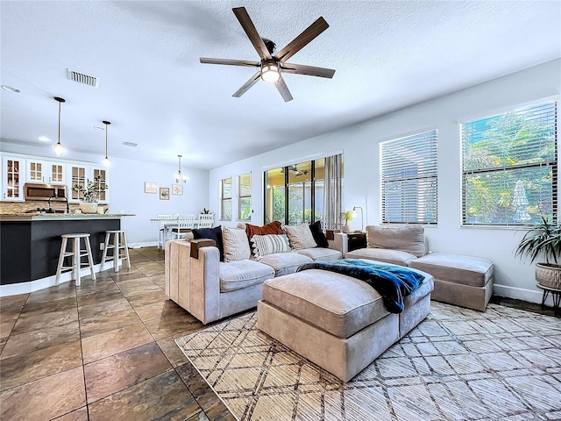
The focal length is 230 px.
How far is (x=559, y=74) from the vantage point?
2633mm

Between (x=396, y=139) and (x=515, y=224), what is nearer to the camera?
(x=515, y=224)

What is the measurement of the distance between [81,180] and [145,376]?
656 cm

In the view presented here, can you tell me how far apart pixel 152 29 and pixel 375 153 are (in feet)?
11.9

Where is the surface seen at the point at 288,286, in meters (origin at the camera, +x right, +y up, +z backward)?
(0.07, -0.60, -1.85)

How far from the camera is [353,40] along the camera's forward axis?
2303 millimetres

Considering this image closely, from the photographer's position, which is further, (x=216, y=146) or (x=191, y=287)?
(x=216, y=146)

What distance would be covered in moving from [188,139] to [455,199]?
17.3ft

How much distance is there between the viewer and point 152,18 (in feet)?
6.61

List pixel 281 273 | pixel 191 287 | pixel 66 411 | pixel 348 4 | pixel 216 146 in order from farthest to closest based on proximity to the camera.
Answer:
pixel 216 146 > pixel 281 273 > pixel 191 287 > pixel 348 4 > pixel 66 411

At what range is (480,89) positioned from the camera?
313 cm

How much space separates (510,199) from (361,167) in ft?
7.02

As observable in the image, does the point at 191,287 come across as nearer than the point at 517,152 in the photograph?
Yes

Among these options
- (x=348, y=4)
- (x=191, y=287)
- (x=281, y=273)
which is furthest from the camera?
(x=281, y=273)

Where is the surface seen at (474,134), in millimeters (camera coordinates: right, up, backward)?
(2663, 1040, -3221)

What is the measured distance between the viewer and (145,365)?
1641 millimetres

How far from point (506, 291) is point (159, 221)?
8.05 metres

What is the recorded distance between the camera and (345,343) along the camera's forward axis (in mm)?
1426

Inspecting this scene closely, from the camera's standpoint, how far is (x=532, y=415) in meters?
1.23

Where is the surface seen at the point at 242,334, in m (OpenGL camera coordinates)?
(-0.33, -1.09, -2.06)

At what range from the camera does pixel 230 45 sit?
7.75ft

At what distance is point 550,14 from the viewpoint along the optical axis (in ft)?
6.66

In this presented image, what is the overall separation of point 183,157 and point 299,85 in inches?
199
